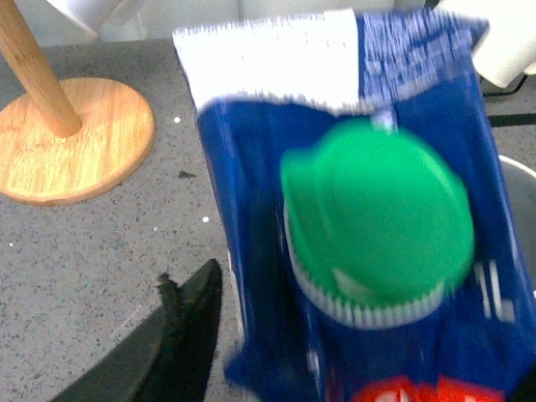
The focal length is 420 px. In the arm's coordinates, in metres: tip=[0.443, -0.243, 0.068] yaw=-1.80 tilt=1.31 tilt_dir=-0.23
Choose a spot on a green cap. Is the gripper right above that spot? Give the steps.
Green cap: pixel (379, 217)
Spot straight below the gripper: (338, 274)
Gap right in the picture ≈ 0.002 m
Gap up in the picture ≈ -0.016 m (measured parallel to the ground, though from here the point appears above the landing spot)
Picture right, in the arm's axes = (cos(yaw), sin(yaw)) = (cos(-1.80), sin(-1.80)) = (-0.227, -0.974)
Picture up, in the arm's axes = (-sin(yaw), cos(yaw)) = (0.974, -0.227)
Move = gap right · picture right + gap up · picture up = 0.002 · (-0.227, -0.974) + (-0.016) · (0.974, -0.227) = (-0.016, 0.002) m
Target = tip + move = (0.443, -0.243) + (-0.016, 0.002) = (0.427, -0.241) m
Distance to move = √((-0.016)² + 0.002²) = 0.016 m
Lined up (within 0.02 m)? 0.016 < 0.02, so yes
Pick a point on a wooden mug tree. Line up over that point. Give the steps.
Wooden mug tree: pixel (64, 136)
Spot straight below the gripper: (338, 274)
Gap right in the picture ≈ -0.187 m
Gap up in the picture ≈ 0.201 m
Picture right, in the arm's axes = (cos(yaw), sin(yaw)) = (cos(-1.80), sin(-1.80)) = (-0.227, -0.974)
Picture up, in the arm's axes = (-sin(yaw), cos(yaw)) = (0.974, -0.227)
Move = gap right · picture right + gap up · picture up = -0.187 · (-0.227, -0.974) + 0.201 · (0.974, -0.227) = (0.238, 0.137) m
Target = tip + move = (0.443, -0.243) + (0.238, 0.137) = (0.681, -0.106) m
Distance to move = √(0.238² + 0.137²) = 0.275 m
Already lined up (within 0.02 m)? 0.275 ≥ 0.02, so no
